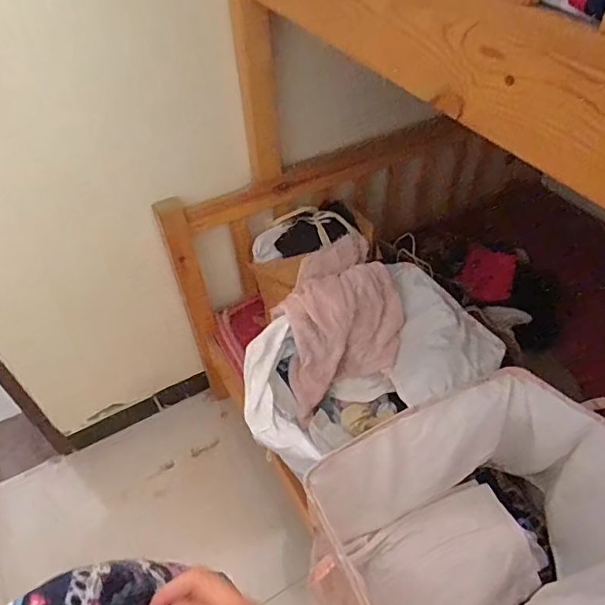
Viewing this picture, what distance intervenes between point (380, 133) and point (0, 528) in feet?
5.631

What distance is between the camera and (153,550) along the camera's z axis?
175.6 cm

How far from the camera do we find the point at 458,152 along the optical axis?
4.196 ft

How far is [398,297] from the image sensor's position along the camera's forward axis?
1.353m

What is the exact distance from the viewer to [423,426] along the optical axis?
945 millimetres

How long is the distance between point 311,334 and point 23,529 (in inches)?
48.45

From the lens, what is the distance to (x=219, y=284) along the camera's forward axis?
1714 millimetres

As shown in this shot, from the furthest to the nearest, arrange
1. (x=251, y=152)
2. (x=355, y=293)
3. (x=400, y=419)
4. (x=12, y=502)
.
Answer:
(x=12, y=502), (x=251, y=152), (x=355, y=293), (x=400, y=419)

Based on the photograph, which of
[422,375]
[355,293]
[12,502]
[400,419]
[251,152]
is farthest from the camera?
[12,502]

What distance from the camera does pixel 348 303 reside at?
125.6 cm

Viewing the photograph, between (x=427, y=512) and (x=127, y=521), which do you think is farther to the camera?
(x=127, y=521)

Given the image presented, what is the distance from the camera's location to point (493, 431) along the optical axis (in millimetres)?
958

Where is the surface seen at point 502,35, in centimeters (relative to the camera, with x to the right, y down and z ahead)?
(23.0, -30.8, 56.6)

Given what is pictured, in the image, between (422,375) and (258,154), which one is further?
(258,154)

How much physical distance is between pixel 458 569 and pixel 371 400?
1.596ft

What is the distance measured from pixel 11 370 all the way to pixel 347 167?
1.156 meters

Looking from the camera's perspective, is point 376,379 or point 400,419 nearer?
point 400,419

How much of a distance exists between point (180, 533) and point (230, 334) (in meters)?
0.774

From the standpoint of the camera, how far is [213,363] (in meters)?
1.769

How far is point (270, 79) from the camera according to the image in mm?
1266

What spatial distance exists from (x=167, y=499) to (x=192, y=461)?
0.158 metres

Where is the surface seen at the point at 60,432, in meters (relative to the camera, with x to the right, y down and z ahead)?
(-0.830, 0.449, 1.733)

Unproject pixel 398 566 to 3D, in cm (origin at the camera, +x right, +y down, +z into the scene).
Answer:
(19.1, 52.6, 94.3)
